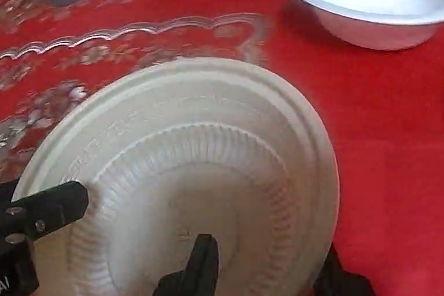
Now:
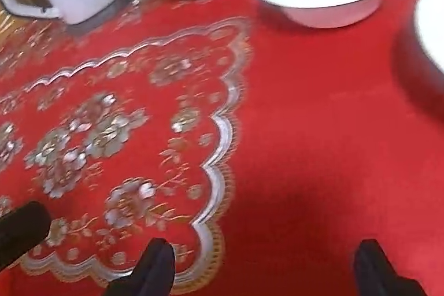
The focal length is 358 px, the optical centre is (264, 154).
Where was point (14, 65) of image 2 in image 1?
out of view
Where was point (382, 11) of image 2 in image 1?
[436, 40]
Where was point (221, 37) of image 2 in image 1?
[228, 35]
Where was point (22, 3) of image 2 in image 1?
out of view
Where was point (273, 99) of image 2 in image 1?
hidden
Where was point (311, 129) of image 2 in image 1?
[344, 185]
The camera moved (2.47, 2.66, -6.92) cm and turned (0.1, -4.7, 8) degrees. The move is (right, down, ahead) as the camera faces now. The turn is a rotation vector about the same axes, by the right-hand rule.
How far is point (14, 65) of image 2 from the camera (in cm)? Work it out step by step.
Same point in image 1: out of view, so can't triangulate
Depth ≈ 54.6 cm
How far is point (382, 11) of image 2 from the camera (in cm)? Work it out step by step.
Same point in image 1: (436, 40)
Lens distortion: too large to triangulate
Depth ≈ 29.4 cm
